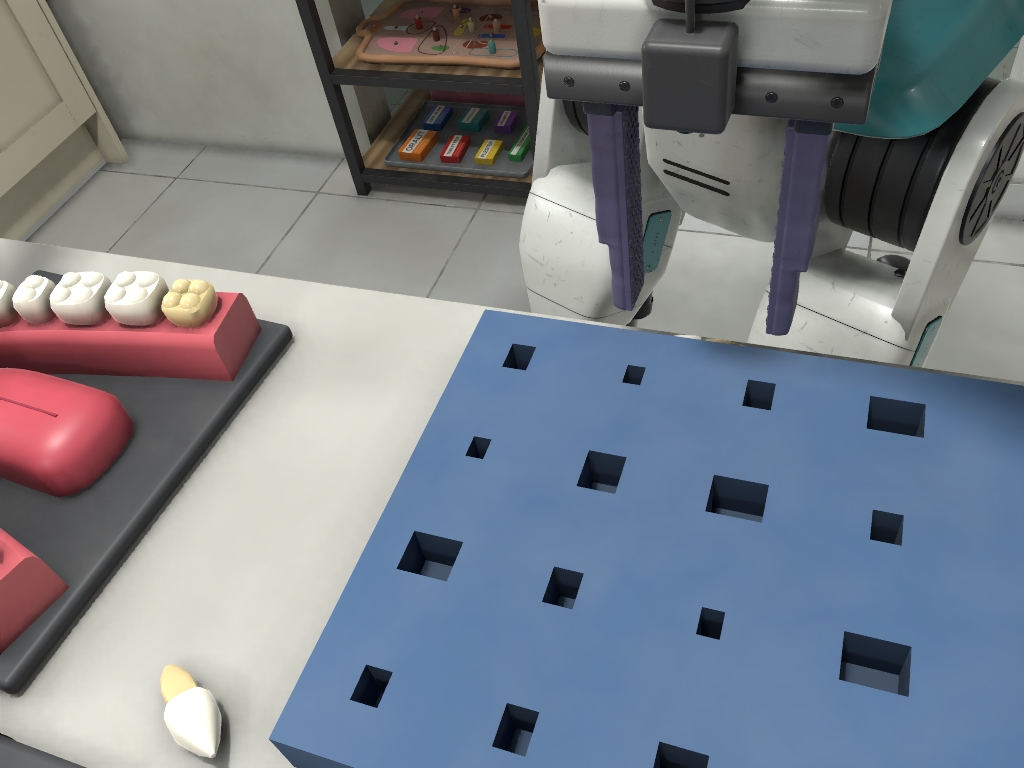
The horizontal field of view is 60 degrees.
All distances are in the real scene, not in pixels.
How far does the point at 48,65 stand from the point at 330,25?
67.3cm

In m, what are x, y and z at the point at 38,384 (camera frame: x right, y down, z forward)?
(-0.261, 0.000, 0.486)

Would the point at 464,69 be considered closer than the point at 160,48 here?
Yes

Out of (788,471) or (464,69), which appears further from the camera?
(464,69)

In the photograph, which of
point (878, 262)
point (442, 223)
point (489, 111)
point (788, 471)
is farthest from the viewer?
point (489, 111)

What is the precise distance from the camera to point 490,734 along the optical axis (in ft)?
1.102

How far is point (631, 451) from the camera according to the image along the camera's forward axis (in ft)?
1.364

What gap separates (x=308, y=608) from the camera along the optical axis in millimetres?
420

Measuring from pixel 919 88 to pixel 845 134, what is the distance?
0.269 feet

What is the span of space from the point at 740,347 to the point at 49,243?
2.018 meters

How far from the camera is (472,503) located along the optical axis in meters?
0.408

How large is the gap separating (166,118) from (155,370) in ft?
6.370

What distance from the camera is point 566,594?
1.300 ft

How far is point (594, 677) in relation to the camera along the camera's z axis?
34.5 cm

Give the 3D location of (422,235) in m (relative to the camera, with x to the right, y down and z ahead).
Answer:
(-0.191, -0.316, 1.879)

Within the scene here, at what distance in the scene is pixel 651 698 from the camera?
0.337 metres

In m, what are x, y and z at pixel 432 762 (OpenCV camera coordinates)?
(-0.030, 0.142, 0.332)

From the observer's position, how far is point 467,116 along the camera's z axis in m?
2.009

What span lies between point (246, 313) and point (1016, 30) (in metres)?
0.552

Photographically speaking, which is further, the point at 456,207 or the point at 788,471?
the point at 456,207

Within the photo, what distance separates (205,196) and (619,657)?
1985 mm

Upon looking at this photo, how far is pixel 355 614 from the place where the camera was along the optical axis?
1.240 ft

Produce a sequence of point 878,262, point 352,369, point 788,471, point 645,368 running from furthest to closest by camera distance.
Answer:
point 878,262, point 352,369, point 645,368, point 788,471
